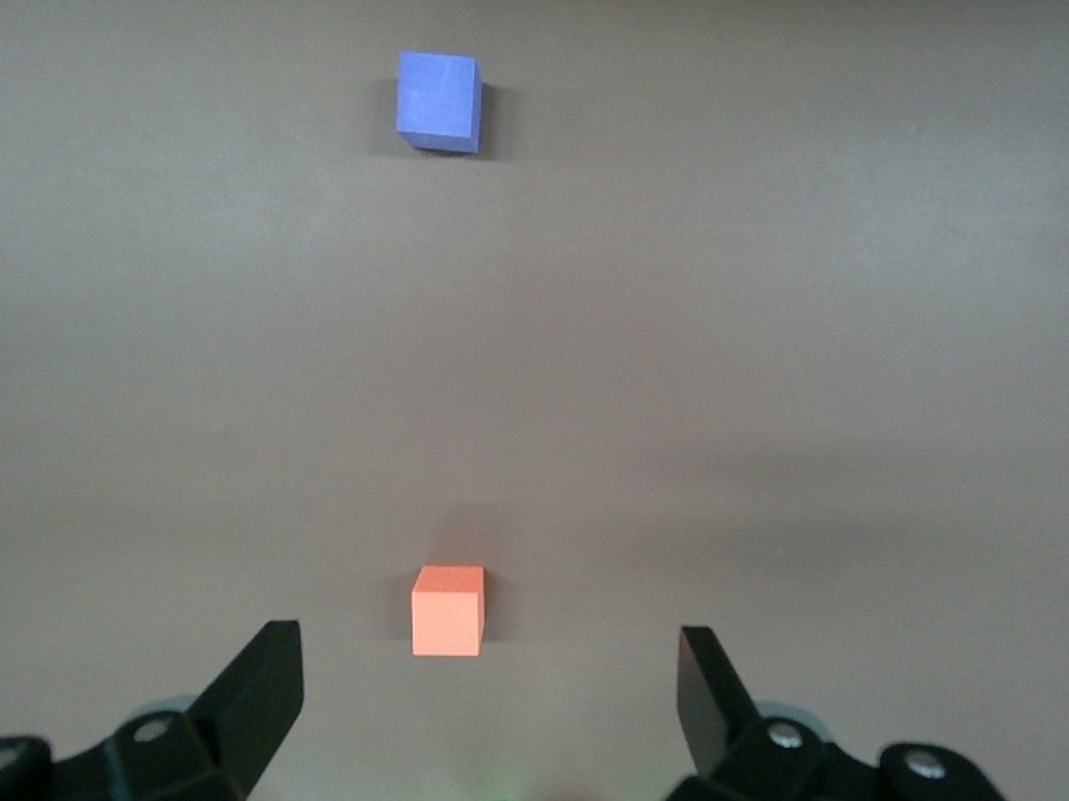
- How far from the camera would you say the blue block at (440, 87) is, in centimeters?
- Around 49.7 centimeters.
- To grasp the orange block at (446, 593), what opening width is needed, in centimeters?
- Around 6.4 centimeters.
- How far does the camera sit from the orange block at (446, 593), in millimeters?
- Around 587 millimeters.
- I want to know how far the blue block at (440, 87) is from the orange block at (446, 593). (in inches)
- Around 16.8 inches.
